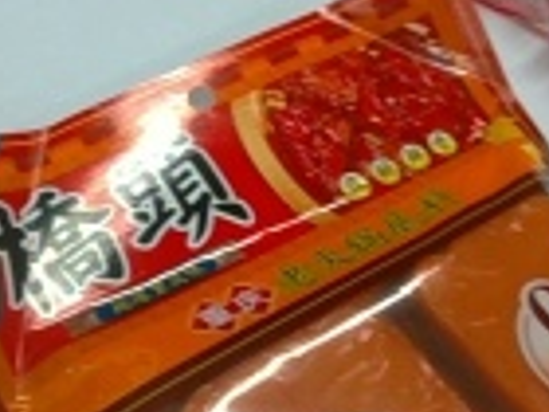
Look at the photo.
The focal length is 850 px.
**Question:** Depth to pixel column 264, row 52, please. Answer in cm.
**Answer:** 25 centimeters.

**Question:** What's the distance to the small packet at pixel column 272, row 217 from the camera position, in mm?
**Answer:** The depth is 227 millimeters.

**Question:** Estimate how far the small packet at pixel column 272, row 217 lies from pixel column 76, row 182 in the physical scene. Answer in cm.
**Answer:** Approximately 5 centimeters.

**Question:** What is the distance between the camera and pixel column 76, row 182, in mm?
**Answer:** 220 millimeters.

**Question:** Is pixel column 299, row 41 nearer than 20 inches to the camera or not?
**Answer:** Yes.

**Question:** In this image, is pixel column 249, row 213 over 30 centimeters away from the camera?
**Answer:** No.

